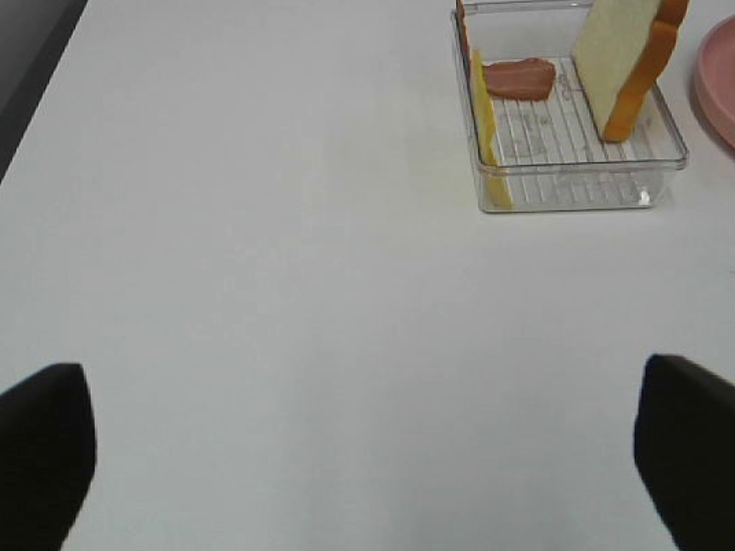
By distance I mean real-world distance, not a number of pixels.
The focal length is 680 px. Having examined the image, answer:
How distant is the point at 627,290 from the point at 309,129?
26.0cm

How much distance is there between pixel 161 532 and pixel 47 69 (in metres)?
0.555

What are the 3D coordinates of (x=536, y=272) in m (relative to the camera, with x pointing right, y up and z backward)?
(0.108, 0.002, -0.437)

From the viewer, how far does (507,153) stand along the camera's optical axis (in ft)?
1.652

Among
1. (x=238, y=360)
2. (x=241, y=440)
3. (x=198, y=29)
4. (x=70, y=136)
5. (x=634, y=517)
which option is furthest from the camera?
(x=198, y=29)

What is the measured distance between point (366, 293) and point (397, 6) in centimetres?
32.7

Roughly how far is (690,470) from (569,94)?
0.481 metres

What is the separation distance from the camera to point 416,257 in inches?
17.60

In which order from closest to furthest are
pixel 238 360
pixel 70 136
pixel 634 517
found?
1. pixel 634 517
2. pixel 238 360
3. pixel 70 136

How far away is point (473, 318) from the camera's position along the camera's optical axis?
1.370ft

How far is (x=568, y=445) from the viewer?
36.8 centimetres

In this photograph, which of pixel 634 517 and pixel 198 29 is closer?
pixel 634 517

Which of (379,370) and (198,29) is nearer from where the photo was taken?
(379,370)

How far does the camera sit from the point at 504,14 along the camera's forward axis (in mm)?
547

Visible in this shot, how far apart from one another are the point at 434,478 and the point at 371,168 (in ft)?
0.761

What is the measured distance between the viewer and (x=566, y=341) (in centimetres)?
40.6

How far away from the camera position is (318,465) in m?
0.365

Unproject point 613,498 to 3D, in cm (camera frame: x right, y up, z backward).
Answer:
(12.3, -11.1, -35.2)

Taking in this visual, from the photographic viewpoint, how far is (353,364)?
0.400 m

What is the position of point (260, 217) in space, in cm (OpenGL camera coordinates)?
(-7.5, 4.0, -47.1)

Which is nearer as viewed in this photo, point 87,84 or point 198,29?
point 87,84

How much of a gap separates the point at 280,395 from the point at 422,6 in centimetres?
40.6

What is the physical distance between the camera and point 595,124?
1.702ft
